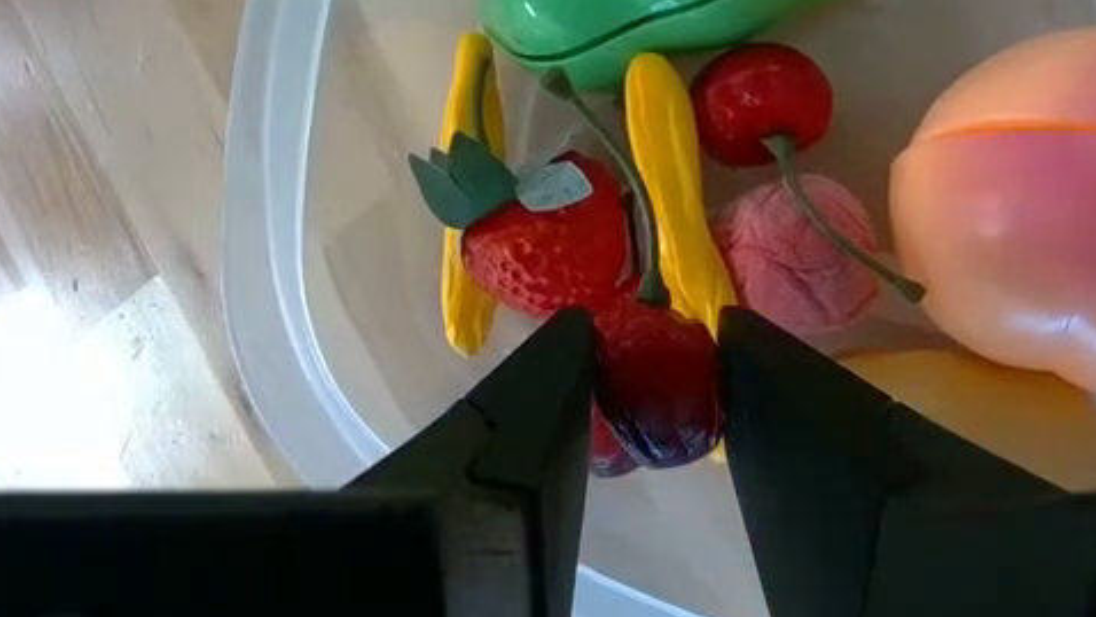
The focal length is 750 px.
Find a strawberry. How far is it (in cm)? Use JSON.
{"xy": [533, 251], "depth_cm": 12.5}
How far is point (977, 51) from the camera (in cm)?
13.4
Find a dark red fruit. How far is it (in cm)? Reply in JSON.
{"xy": [650, 368], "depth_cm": 9.6}
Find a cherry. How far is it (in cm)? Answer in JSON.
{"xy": [762, 99], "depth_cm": 11.7}
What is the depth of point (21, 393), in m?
0.21
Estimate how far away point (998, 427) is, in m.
0.11
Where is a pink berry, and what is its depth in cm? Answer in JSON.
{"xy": [801, 244], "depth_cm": 11.5}
